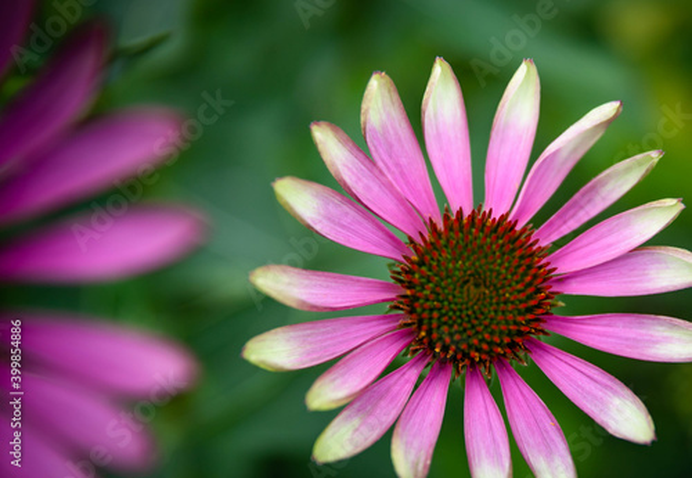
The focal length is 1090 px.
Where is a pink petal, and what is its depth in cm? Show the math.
Pixel: (105, 355)
Edge pixels: (2, 324), (194, 380)
Size in the image = sqrt((194 - 2)^2 + (380 - 324)^2) = 200 px
Real size: about 3.2 cm
Distance from the camera = focal length * real size / size in the image = 1090 * 3.2 / 200 = 17.4 cm
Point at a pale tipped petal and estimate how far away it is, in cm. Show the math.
Pixel: (314, 341)
Edge pixels: (242, 356), (400, 319)
Size in the image = sqrt((400 - 242)^2 + (356 - 319)^2) = 162 px
Real size: about 2.8 cm
Distance from the camera = focal length * real size / size in the image = 1090 * 2.8 / 162 = 18.8 cm
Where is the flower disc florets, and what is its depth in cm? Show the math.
Pixel: (475, 288)
Edge pixels: (428, 352), (522, 227)
Size in the image = sqrt((522 - 428)^2 + (352 - 227)^2) = 156 px
Real size: about 3.0 cm
Distance from the camera = focal length * real size / size in the image = 1090 * 3.0 / 156 = 21.0 cm
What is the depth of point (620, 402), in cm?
18.7
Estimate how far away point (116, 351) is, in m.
0.17
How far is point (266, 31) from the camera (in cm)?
26.3
